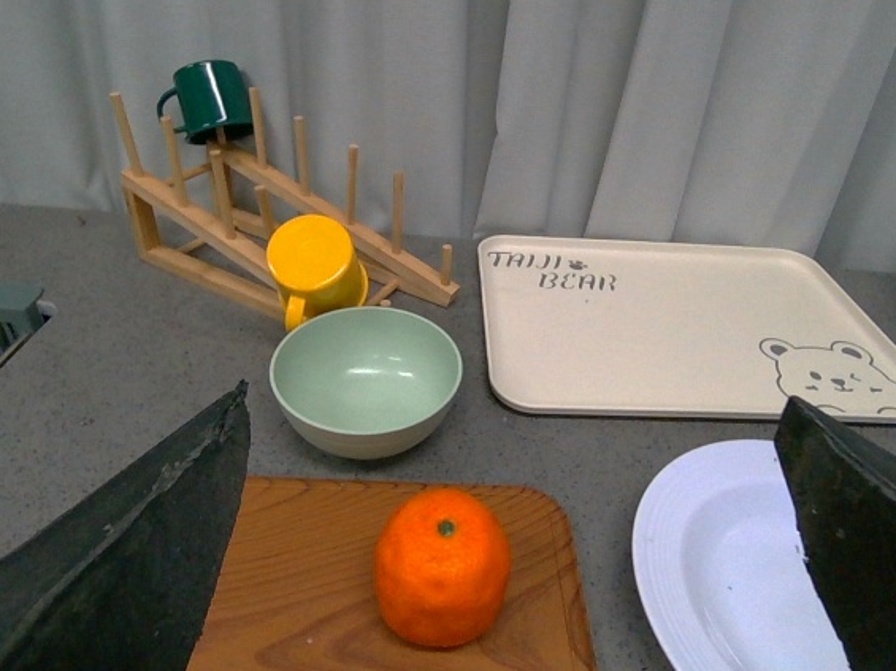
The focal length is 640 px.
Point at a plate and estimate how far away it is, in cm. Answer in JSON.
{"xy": [730, 600], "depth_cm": 38.0}
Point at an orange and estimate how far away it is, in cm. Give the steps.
Location: (441, 568)
Opposite edges: (375, 567), (509, 567)
Apparent size = 509 − 375 = 134 px
Actual size ≈ 7.0 cm
Depth = focal length × actual size ÷ apparent size = 640 × 7.0 ÷ 134 = 33.4 cm
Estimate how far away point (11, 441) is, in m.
0.457
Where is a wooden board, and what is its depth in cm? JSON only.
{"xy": [294, 606], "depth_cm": 35.8}
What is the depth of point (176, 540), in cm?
7.7
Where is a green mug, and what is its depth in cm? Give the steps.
Location: (213, 92)
Opposite edges: (197, 63), (208, 140)
Apparent size = √((208 − 197)² + (140 − 63)²) = 78 px
Actual size ≈ 7.9 cm
Depth = focal length × actual size ÷ apparent size = 640 × 7.9 ÷ 78 = 64.8 cm
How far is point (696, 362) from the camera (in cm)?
58.0
